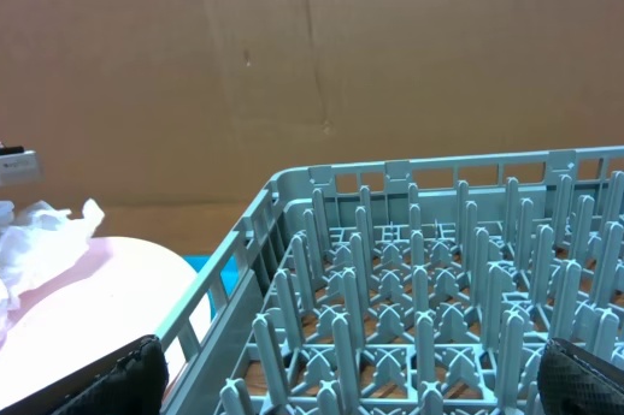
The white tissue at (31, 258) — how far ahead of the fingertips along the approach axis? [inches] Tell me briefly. About 8.1 inches along the axis.
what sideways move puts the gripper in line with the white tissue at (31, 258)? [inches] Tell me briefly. 10.5 inches to the left, approximately.
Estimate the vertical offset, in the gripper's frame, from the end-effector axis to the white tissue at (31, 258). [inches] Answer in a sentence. It's 3.8 inches down.
